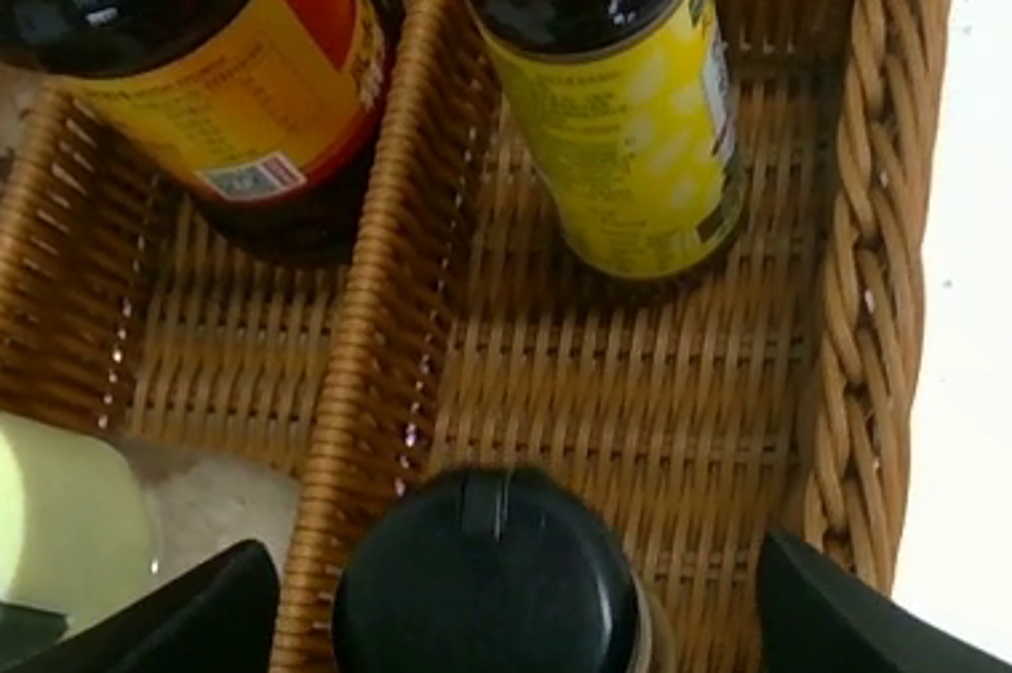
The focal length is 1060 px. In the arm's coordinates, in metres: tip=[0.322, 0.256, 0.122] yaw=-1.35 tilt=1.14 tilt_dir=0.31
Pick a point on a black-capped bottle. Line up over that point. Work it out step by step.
Black-capped bottle: pixel (487, 620)
Spot straight below the gripper: (514, 559)
Offset right in the picture ≈ 0.002 m
Offset up in the picture ≈ -0.011 m
Picture right, in the arm's axes = (cos(yaw), sin(yaw)) = (cos(-1.35), sin(-1.35)) = (0.219, -0.976)
Picture up, in the arm's axes = (-sin(yaw), cos(yaw)) = (0.976, 0.219)
Move = offset right * picture right + offset up * picture up = 0.002 * (0.219, -0.976) + (-0.011) * (0.976, 0.219) = (-0.010, -0.004) m
Target = tip + move = (0.322, 0.256) + (-0.010, -0.004) = (0.312, 0.252) m
Distance to move = sqrt((-0.010)^2 + (-0.004)^2) = 0.011 m
Lined up already (within 0.02 m)? 0.011 < 0.02, so yes
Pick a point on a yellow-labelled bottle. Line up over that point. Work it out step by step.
Yellow-labelled bottle: pixel (612, 81)
Spot straight below the gripper: (514, 559)
Offset right in the picture ≈ 0.017 m
Offset up in the picture ≈ 0.072 m
Picture right, in the arm's axes = (cos(yaw), sin(yaw)) = (cos(-1.35), sin(-1.35)) = (0.219, -0.976)
Picture up, in the arm's axes = (-sin(yaw), cos(yaw)) = (0.976, 0.219)
Move = offset right * picture right + offset up * picture up = 0.017 * (0.219, -0.976) + 0.072 * (0.976, 0.219) = (0.074, -0.001) m
Target = tip + move = (0.322, 0.256) + (0.074, -0.001) = (0.396, 0.255) m
Distance to move = sqrt(0.074^2 + (-0.001)^2) = 0.074 m
Lined up already (within 0.02 m)? 0.074 >= 0.02, so no
